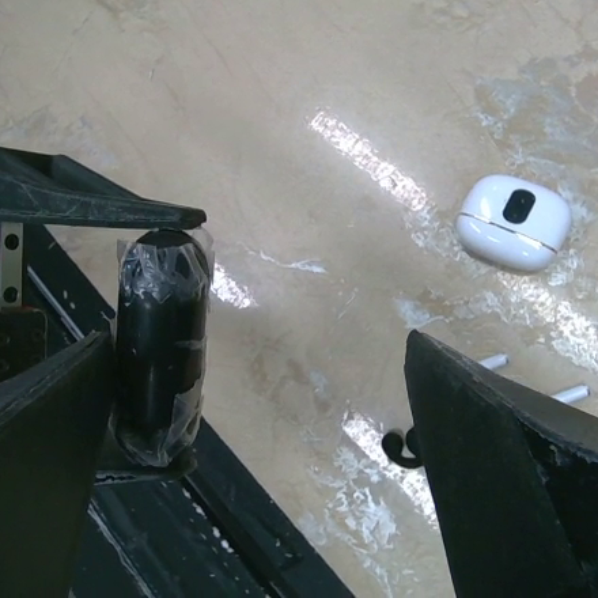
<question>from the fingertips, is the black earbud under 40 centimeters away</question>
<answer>yes</answer>
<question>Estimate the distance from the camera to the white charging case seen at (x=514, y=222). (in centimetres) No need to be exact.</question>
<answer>27 centimeters</answer>
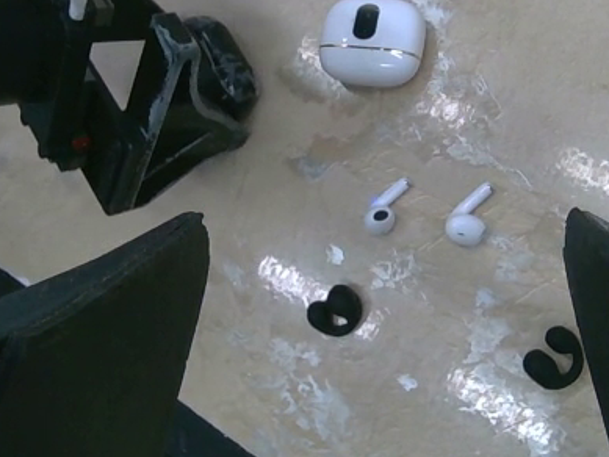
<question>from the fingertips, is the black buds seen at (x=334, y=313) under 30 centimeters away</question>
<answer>yes</answer>
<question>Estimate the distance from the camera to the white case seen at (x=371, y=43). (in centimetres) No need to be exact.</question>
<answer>30 centimeters</answer>
